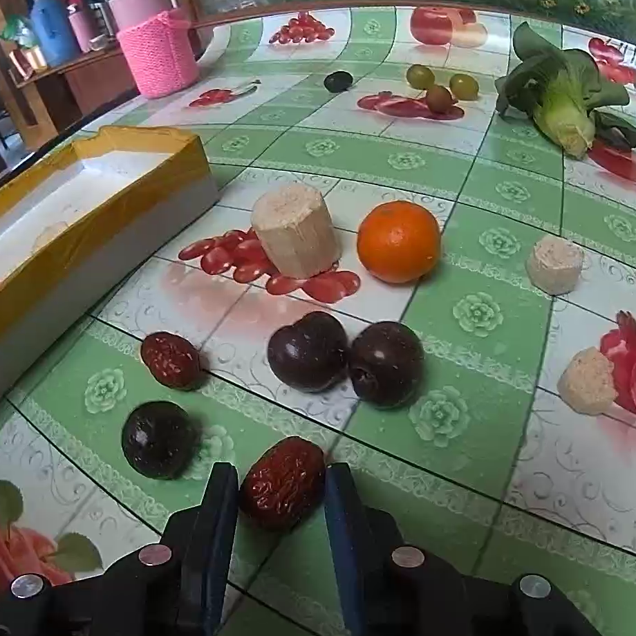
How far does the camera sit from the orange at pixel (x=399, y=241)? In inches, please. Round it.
about 6 in
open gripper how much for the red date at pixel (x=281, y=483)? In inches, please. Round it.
about 1 in
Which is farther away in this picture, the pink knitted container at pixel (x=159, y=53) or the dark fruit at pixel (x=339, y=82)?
the pink knitted container
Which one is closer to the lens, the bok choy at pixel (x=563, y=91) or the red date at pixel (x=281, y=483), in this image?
the red date
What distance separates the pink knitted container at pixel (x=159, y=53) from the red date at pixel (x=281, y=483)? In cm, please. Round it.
about 48 cm
